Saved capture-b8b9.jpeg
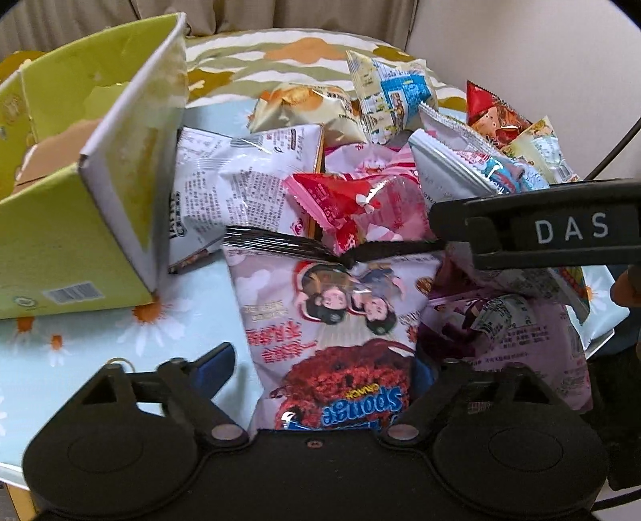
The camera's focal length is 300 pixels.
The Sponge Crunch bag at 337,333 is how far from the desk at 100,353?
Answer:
Around 16.9 centimetres.
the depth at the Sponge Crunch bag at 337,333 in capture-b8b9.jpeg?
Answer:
Roughly 12.0 centimetres from the viewpoint.
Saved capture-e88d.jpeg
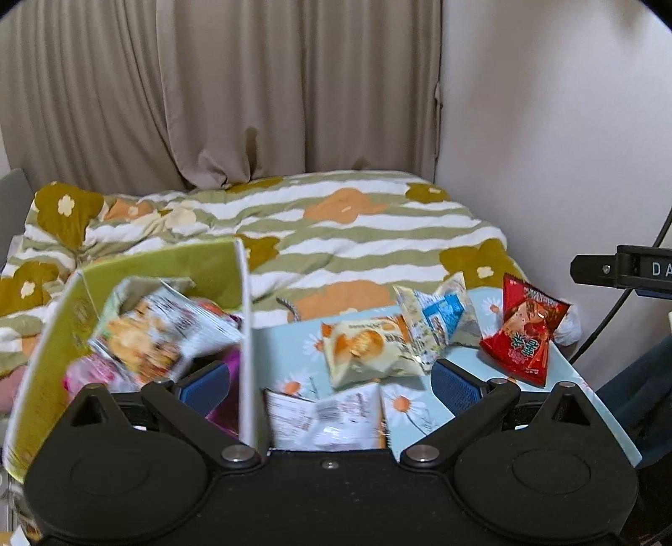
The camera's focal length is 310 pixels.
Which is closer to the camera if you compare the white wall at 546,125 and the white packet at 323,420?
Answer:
Should be the white packet.
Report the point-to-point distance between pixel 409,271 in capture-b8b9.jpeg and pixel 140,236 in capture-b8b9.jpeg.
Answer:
Close to 15.1 centimetres.
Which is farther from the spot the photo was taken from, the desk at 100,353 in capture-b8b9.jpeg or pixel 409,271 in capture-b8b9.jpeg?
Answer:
The desk at 100,353 in capture-b8b9.jpeg, I'd say.
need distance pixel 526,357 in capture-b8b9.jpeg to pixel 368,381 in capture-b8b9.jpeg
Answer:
Approximately 7.8 centimetres.
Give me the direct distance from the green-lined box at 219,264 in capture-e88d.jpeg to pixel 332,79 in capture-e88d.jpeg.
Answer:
Roughly 121.1 centimetres.
